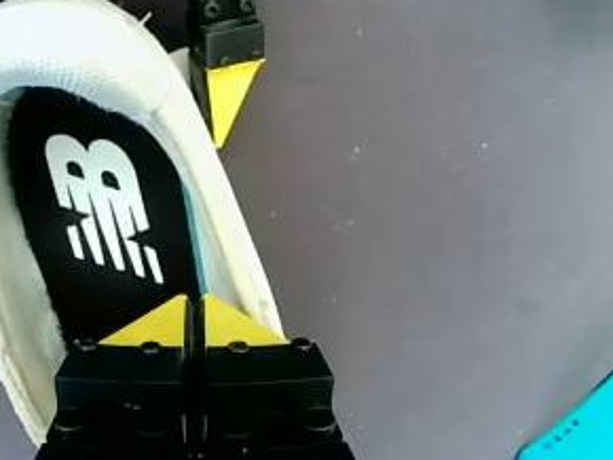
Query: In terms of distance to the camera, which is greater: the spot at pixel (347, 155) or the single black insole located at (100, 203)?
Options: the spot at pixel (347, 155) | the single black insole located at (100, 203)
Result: the spot at pixel (347, 155)
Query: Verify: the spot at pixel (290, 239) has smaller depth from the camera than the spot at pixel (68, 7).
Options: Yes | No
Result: No
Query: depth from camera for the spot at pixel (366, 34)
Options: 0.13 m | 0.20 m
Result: 0.20 m
